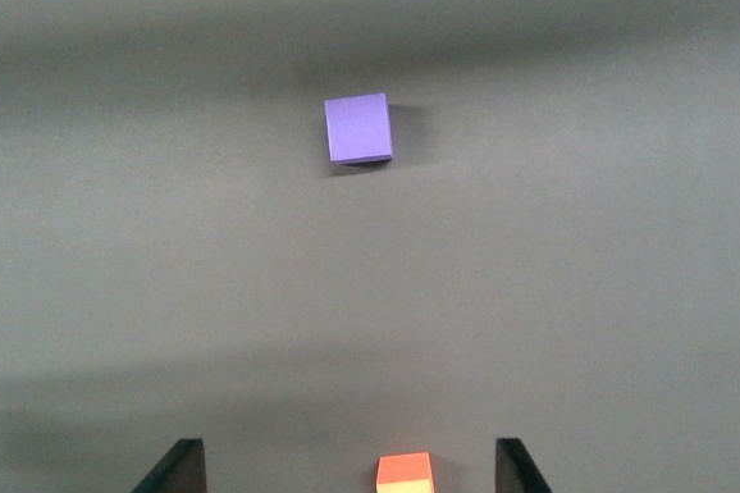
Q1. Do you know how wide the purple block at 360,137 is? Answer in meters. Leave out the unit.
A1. 0.062

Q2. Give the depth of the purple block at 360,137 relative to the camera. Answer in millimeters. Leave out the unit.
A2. 502

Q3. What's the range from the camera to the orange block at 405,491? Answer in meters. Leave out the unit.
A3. 0.551

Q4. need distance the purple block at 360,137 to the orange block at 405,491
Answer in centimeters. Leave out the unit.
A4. 38.6

